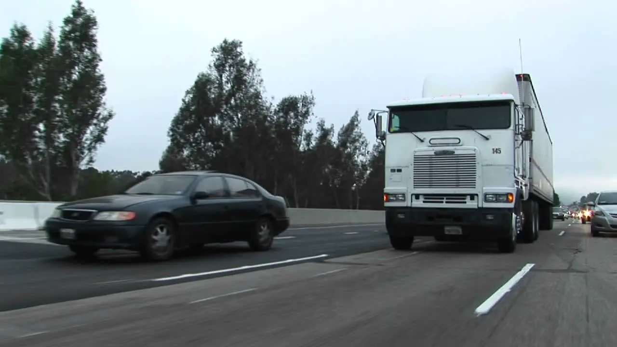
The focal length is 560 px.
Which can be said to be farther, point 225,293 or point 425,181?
point 425,181

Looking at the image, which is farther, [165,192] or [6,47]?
[6,47]

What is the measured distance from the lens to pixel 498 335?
5008mm

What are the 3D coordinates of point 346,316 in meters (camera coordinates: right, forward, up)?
(0.39, 5.68, -1.45)

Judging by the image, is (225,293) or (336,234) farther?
(336,234)

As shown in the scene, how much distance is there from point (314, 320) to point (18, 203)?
1355cm

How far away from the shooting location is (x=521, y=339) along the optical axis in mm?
4891

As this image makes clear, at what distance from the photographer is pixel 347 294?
6926 mm

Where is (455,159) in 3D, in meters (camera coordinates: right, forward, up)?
(3.05, 11.59, 0.28)

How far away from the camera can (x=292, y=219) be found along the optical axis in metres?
27.2

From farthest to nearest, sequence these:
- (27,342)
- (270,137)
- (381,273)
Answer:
(270,137)
(381,273)
(27,342)

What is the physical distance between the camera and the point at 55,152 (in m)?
42.5

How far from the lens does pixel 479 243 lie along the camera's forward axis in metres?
15.3

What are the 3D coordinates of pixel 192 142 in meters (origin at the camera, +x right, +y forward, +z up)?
(-11.52, 55.34, 3.08)

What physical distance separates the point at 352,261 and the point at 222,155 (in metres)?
44.5

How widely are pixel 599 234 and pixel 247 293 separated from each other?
18570 mm

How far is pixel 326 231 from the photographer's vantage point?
2117cm

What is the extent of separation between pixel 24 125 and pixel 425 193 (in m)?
38.2

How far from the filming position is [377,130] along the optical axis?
12438 millimetres

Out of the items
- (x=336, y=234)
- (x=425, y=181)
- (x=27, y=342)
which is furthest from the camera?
(x=336, y=234)

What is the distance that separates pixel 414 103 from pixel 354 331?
7998 millimetres

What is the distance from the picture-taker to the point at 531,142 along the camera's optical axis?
50.8 ft

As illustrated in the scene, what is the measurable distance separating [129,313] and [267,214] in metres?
6.05
